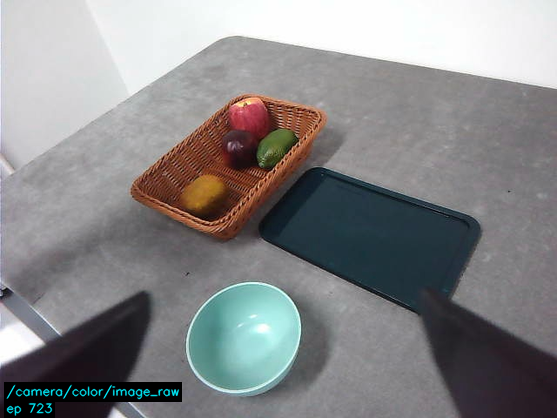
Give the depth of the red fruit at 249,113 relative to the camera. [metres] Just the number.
0.645
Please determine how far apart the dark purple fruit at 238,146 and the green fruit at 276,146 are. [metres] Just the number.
0.062
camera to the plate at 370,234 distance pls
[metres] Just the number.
0.530
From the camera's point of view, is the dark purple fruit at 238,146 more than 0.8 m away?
no
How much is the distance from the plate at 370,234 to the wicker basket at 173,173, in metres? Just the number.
0.322
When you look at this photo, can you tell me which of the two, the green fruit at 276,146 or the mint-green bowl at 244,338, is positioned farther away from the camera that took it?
green fruit
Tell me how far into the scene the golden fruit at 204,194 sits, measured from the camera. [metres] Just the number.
0.550
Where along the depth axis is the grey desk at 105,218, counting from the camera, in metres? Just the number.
0.635
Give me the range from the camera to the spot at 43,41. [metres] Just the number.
1.201
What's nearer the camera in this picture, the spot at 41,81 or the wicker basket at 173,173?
wicker basket at 173,173
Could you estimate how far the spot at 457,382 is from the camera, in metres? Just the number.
0.101
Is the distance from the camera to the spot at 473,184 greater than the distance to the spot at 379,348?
yes
